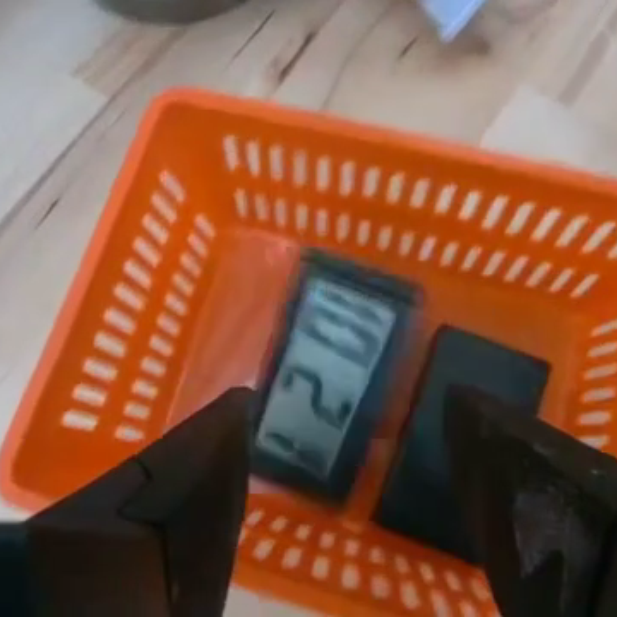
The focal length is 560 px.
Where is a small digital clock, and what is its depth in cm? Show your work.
Location: (352, 305)
Opposite edges: (291, 487), (365, 270)
Span in the image = √((365 − 291)² + (487 − 270)²) = 229 px
Real span ≈ 6.2 cm
Depth = focal length × real span / span in the image = 560 × 6.2 / 229 = 15.2 cm
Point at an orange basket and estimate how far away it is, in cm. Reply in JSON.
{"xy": [576, 264], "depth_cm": 16.2}
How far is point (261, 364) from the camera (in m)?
0.184
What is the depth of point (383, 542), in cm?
15.5
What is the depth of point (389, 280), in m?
0.156
